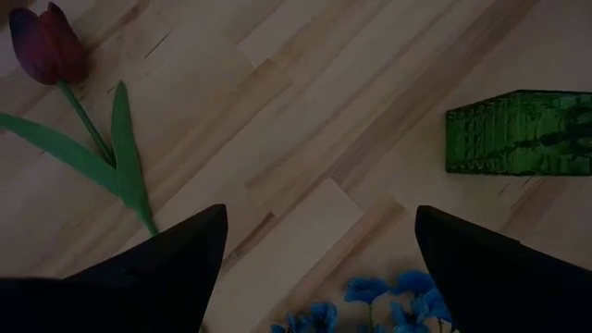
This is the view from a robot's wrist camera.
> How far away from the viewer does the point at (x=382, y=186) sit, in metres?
0.238m
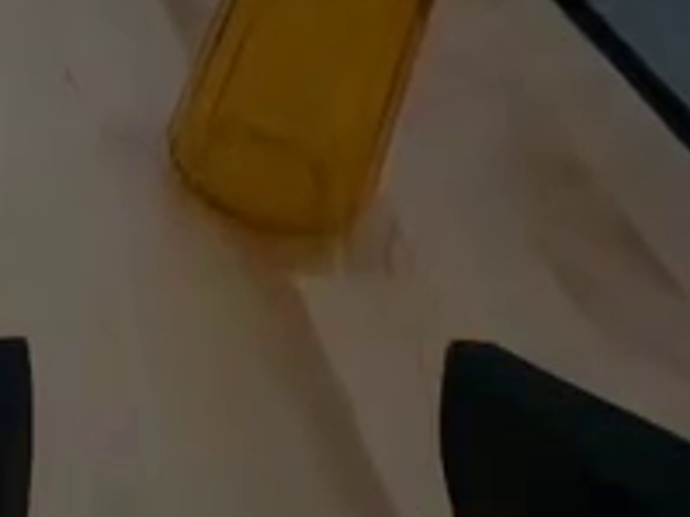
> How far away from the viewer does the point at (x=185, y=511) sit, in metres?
0.260m
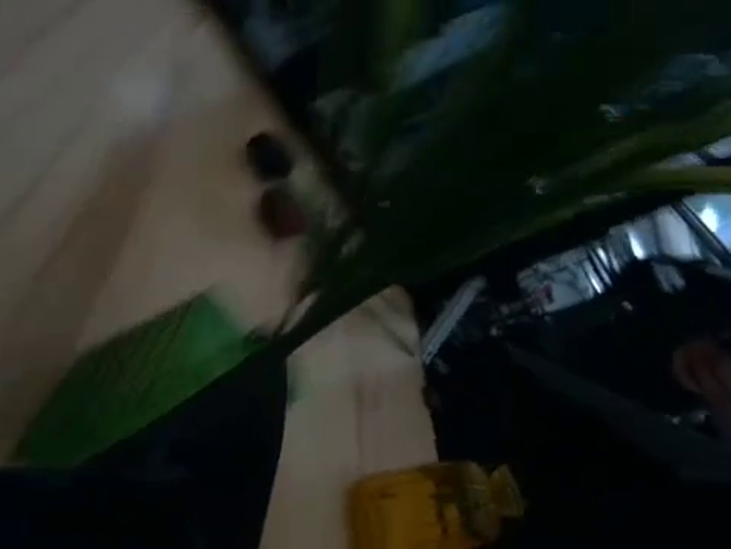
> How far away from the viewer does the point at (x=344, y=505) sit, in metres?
0.348m
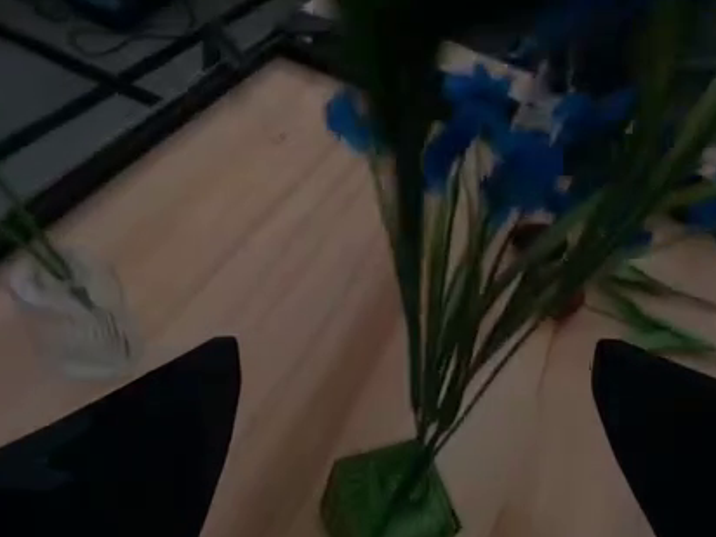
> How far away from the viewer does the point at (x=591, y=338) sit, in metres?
0.455m
